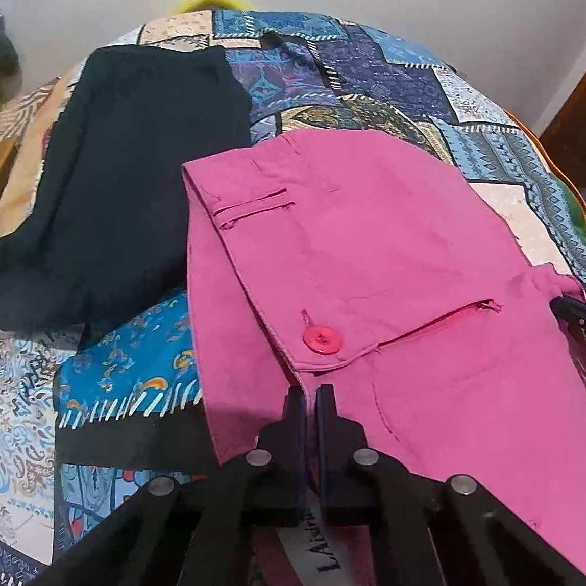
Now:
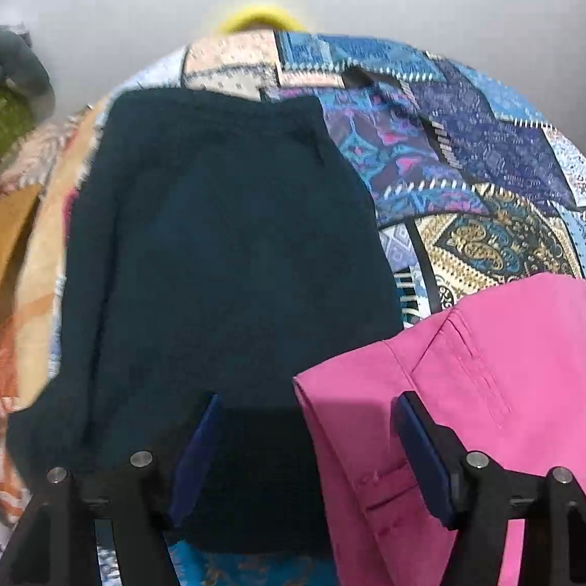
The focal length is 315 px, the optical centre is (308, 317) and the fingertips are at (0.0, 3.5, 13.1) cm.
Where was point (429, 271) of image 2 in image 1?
[280, 130]
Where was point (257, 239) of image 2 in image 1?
[168, 130]
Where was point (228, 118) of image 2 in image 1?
[158, 60]
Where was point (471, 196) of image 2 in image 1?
[333, 99]
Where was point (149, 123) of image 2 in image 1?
[110, 66]
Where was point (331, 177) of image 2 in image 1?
[223, 89]
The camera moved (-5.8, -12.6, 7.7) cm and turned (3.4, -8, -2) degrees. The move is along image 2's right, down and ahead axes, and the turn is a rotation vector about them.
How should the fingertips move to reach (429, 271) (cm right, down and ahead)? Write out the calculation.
Match in image 1: (280, 130)
Lens distortion: too large to triangulate
Depth ≈ 17.9 cm
Right of the camera ≈ 7.3 cm
Down from the camera ≈ -2.8 cm
From the fingertips = (right, down, depth) - fingertips = (7.3, -2.8, 17.9) - (0.0, 3.5, 13.1) = (7.3, -6.3, 4.8) cm
Is that point where the fingertips would close? no
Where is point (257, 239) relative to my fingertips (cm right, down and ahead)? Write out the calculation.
Match in image 1: (168, 130)
Lens distortion: too large to triangulate
Depth ≈ 16.9 cm
Right of the camera ≈ -2.9 cm
Down from the camera ≈ -4.3 cm
From the fingertips = (right, down, depth) - fingertips = (-2.9, -4.3, 16.9) - (0.0, 3.5, 13.1) = (-2.9, -7.8, 3.8) cm
Is that point where the fingertips would close? no
